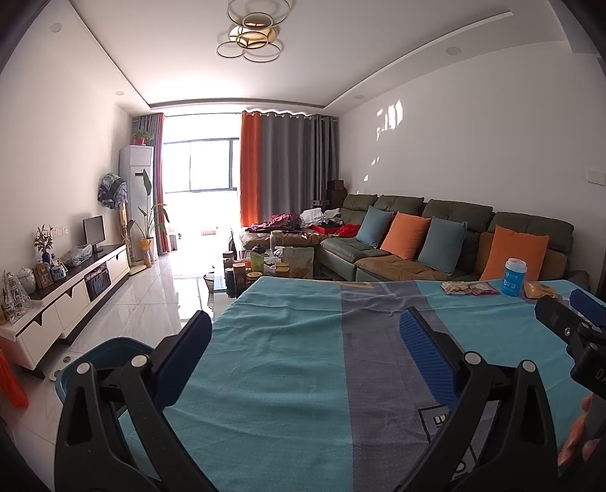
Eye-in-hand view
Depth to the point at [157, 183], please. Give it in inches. About 118.7 inches.
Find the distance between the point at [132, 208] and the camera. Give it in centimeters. It's roughly 254.7 centimeters from the lens.
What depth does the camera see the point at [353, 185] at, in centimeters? It's roughly 360.2 centimeters from the lens.
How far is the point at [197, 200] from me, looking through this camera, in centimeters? I'd estimate 377.6 centimeters.
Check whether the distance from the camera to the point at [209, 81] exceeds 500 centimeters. no
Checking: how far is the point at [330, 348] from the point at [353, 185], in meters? Roughly 3.570 meters.
